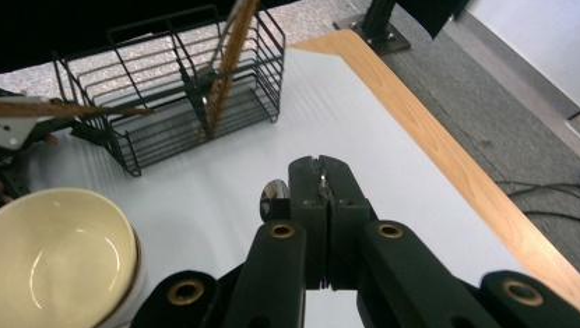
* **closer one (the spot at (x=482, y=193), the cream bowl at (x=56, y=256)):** the cream bowl at (x=56, y=256)
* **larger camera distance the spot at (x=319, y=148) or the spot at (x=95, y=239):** the spot at (x=319, y=148)
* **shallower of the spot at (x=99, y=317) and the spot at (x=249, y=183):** the spot at (x=99, y=317)
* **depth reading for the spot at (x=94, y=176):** 36.7 cm
